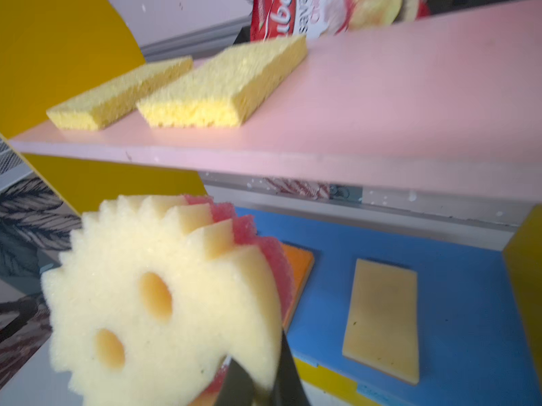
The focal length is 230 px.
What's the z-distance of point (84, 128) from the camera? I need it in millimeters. I'd estimate 182 mm.
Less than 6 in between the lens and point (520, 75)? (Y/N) Y
